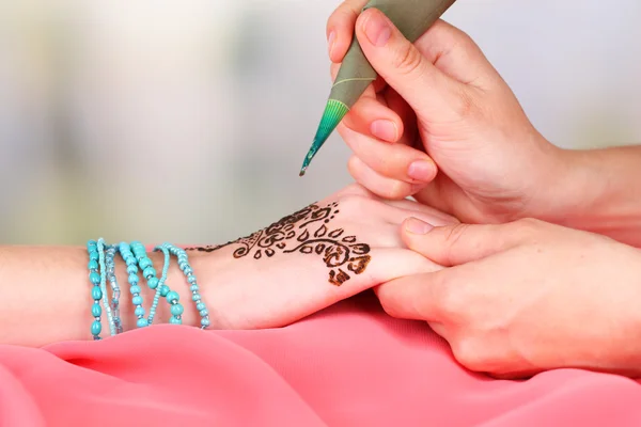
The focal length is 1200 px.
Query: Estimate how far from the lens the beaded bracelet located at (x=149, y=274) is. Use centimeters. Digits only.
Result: 68.1
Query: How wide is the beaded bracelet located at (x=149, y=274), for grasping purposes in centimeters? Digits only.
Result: 6.5
